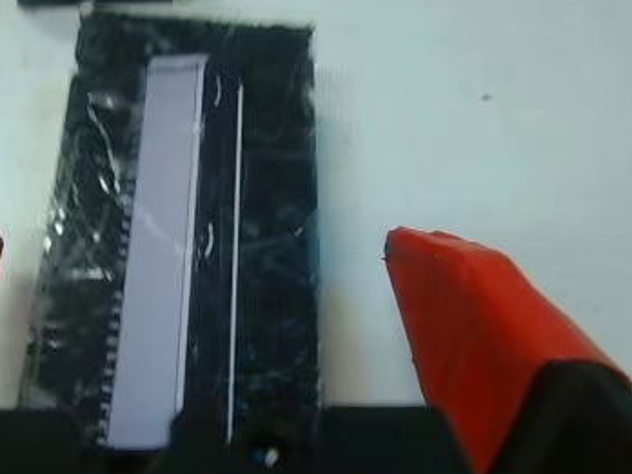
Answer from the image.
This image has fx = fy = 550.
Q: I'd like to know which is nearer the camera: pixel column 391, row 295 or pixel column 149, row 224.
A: pixel column 149, row 224
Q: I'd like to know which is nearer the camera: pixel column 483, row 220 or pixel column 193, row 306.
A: pixel column 193, row 306
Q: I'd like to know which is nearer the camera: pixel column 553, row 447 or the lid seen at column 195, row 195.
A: pixel column 553, row 447
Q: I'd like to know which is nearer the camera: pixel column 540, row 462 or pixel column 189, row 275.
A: pixel column 540, row 462
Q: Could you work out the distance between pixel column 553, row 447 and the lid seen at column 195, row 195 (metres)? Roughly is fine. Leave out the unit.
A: 0.07
